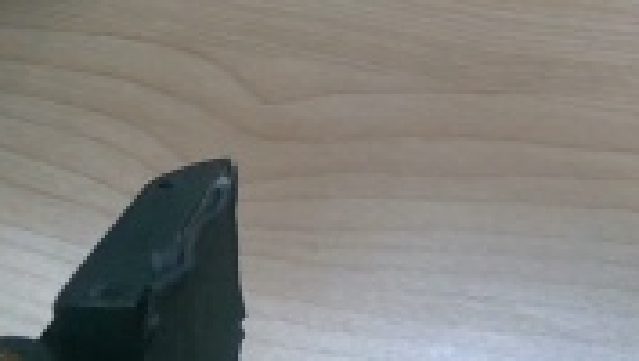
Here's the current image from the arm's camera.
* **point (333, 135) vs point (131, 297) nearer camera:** Point (131, 297)
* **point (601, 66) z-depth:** 187 mm
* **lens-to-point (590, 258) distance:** 163 mm
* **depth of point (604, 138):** 177 mm
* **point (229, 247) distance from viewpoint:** 95 mm
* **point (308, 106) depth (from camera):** 199 mm
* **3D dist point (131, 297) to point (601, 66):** 149 mm
